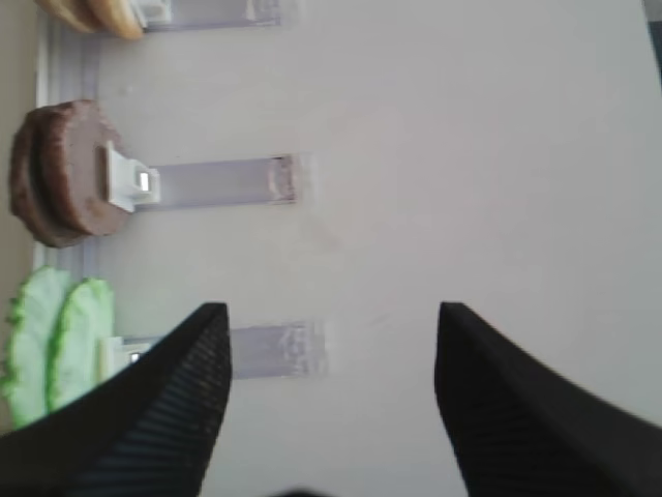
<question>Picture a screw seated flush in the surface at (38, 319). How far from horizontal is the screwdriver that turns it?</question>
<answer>3 degrees</answer>
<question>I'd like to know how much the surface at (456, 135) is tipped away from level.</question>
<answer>0 degrees</answer>
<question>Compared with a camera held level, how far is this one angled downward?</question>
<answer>81 degrees</answer>
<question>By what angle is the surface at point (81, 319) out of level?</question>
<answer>89 degrees</answer>
